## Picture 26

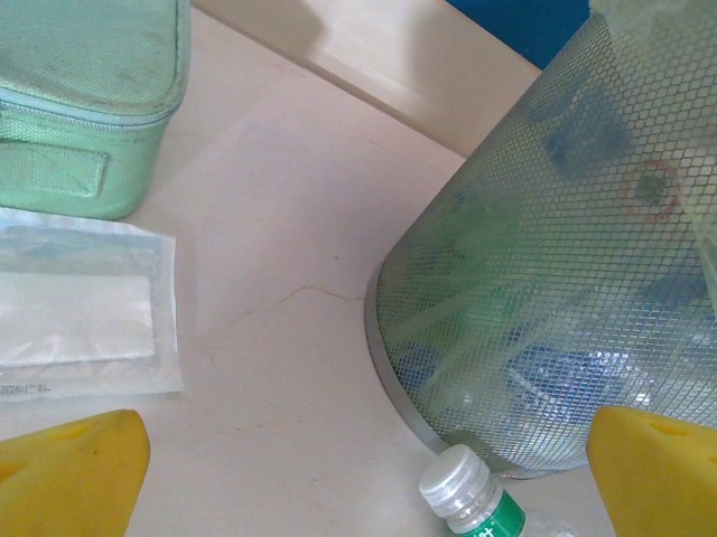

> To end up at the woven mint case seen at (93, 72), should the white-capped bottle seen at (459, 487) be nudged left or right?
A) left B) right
A
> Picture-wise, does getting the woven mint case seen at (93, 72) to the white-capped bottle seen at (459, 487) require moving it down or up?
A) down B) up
A
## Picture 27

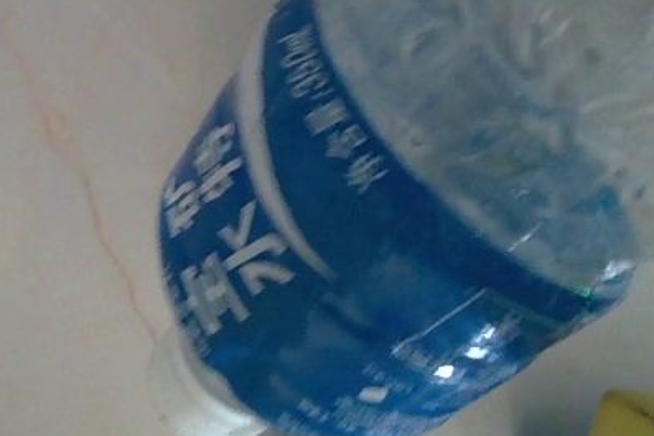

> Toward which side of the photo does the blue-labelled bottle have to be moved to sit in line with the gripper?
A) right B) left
B
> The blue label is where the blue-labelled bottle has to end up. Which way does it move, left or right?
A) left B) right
A
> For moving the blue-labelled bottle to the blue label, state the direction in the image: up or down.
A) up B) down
B
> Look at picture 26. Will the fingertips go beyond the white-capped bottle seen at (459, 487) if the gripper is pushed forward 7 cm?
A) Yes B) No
B
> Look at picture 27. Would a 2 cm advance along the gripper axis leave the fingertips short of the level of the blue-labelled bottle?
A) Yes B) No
A
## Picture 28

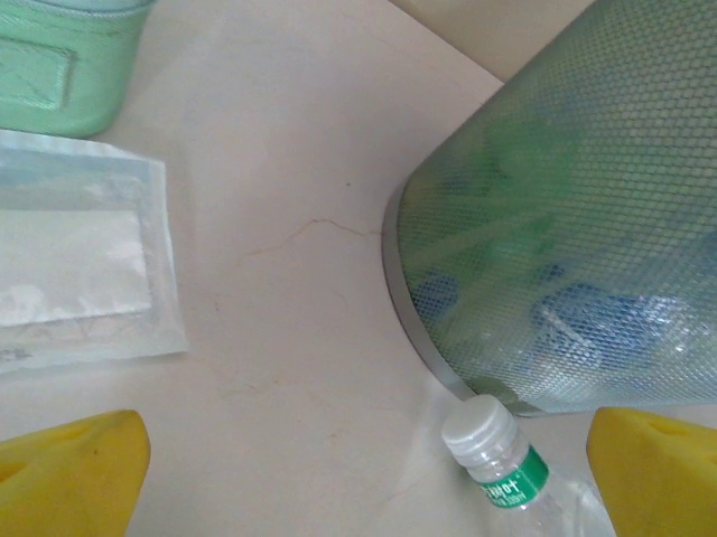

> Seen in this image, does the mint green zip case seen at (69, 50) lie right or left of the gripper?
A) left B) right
A
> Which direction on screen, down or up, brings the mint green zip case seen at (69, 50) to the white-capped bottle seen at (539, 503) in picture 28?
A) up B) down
B
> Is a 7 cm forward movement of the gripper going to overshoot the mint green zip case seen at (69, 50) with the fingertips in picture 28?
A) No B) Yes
A
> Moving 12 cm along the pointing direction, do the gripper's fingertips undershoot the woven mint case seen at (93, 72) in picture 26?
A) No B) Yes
B
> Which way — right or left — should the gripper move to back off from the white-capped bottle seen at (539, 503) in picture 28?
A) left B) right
A
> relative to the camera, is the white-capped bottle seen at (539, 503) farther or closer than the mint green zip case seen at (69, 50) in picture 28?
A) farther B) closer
A
